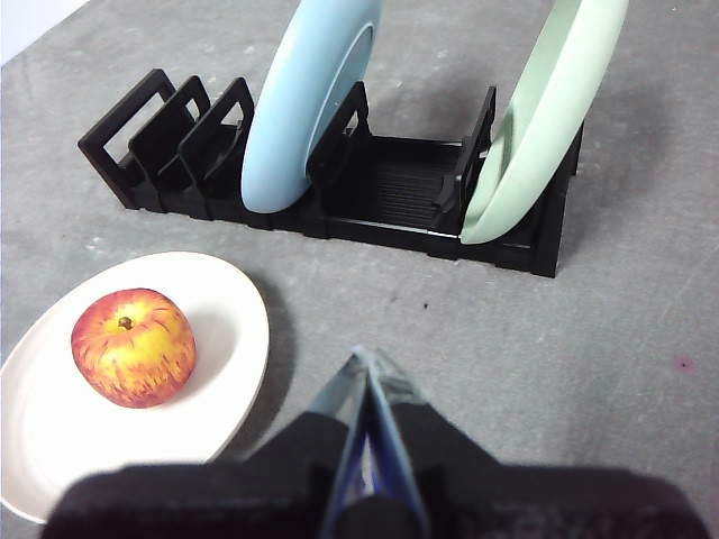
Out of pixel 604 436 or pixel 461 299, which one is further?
pixel 461 299

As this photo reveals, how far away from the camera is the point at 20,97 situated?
70.3 cm

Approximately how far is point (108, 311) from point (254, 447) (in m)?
0.13

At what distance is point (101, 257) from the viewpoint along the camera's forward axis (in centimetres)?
46.1

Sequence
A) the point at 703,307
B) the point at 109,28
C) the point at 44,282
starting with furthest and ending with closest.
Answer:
the point at 109,28, the point at 44,282, the point at 703,307

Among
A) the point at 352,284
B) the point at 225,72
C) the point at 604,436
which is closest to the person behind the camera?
the point at 604,436

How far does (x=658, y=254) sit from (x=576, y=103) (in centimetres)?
16.3

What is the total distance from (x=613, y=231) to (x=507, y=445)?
0.584 feet

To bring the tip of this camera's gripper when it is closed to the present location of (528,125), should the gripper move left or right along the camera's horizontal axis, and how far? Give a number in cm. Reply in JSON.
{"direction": "right", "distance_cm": 7.5}

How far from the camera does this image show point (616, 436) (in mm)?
282

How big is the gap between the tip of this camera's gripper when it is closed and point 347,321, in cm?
23.2

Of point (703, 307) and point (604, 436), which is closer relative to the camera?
point (604, 436)

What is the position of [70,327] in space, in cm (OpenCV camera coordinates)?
(-22.8, 4.5, 38.9)

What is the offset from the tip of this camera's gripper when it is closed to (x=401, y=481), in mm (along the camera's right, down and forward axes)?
(6, 9, -51)

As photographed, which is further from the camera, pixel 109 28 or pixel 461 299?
pixel 109 28

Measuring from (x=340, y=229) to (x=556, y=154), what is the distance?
7.70 inches

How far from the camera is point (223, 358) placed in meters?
0.37

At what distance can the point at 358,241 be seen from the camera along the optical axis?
0.41 meters

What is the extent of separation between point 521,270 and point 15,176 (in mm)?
563

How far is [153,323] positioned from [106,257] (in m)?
0.18

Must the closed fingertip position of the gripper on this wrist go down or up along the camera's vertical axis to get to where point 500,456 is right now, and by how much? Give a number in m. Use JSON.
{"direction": "down", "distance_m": 0.081}

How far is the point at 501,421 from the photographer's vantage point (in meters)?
0.30

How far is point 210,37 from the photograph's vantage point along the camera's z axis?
0.70 m

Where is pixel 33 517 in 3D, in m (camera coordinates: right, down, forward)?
(-0.192, 0.143, 0.288)

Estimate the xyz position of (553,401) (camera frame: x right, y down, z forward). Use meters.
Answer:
(0.109, 0.079, 0.300)

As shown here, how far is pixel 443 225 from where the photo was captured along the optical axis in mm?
370

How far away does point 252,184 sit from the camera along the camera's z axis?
33.0cm
